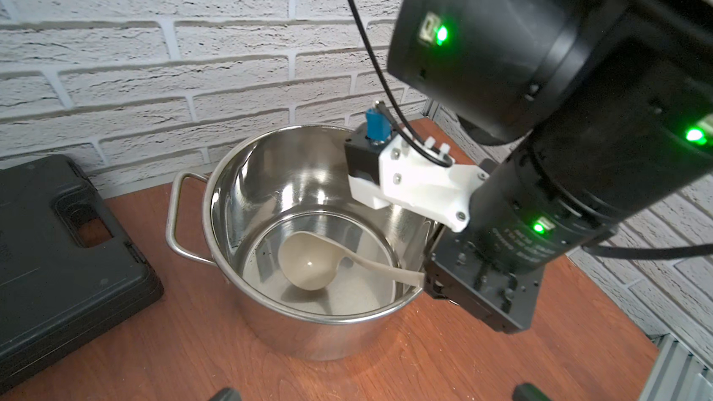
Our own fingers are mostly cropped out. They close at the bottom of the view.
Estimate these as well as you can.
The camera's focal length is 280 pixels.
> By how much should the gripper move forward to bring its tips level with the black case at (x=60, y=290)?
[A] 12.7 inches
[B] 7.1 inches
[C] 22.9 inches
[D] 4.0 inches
B
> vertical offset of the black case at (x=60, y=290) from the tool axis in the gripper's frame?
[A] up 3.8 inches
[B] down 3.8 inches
B
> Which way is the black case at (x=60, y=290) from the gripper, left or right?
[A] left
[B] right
A
